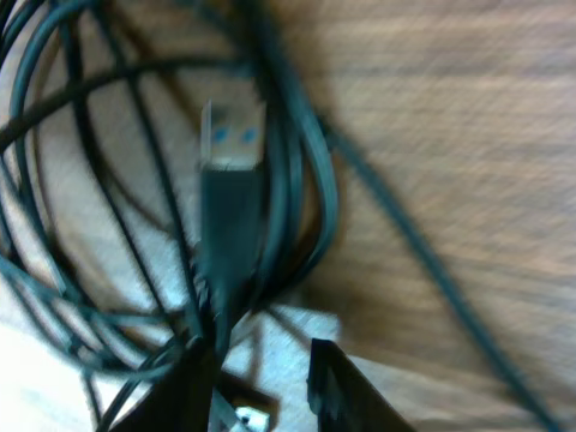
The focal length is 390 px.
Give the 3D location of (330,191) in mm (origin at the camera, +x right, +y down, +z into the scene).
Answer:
(10, -6, 89)

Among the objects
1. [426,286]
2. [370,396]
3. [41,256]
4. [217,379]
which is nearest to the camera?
[370,396]

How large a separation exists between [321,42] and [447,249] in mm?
53

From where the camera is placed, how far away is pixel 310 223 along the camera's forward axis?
0.10 meters

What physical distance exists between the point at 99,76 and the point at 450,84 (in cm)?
9.1

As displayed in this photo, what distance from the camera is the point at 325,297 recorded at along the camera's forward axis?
101mm

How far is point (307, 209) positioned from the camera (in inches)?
3.74

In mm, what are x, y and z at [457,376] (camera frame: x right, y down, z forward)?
(40, 37, 93)

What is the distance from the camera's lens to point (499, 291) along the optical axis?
0.08 m

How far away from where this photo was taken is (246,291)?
0.10 m

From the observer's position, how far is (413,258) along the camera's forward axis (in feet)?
0.29

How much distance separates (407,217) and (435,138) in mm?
18

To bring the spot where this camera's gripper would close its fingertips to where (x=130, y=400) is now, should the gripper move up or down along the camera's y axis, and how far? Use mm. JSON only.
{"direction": "down", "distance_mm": 37}

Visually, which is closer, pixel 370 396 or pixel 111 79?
pixel 370 396

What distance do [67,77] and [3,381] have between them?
16.6cm

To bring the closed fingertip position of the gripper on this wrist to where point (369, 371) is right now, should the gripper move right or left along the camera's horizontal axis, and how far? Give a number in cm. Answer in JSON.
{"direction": "right", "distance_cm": 2.6}

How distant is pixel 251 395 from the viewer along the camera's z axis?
0.12 metres

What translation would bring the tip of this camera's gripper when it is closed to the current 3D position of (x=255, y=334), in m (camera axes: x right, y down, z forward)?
(-0.004, 0.000, 0.019)

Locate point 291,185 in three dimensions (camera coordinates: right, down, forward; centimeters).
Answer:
(0.1, -0.7, 9.1)

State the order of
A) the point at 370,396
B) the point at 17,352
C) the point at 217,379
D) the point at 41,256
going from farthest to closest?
1. the point at 17,352
2. the point at 41,256
3. the point at 217,379
4. the point at 370,396

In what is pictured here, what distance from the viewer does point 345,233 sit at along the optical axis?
0.311ft

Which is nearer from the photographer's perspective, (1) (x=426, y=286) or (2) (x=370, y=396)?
(2) (x=370, y=396)

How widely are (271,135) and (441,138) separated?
0.118ft

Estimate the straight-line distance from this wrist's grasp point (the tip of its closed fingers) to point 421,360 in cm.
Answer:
3.8

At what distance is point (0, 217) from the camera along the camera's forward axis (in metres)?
0.15

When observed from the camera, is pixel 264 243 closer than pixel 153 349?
Yes

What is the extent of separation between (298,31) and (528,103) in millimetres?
49
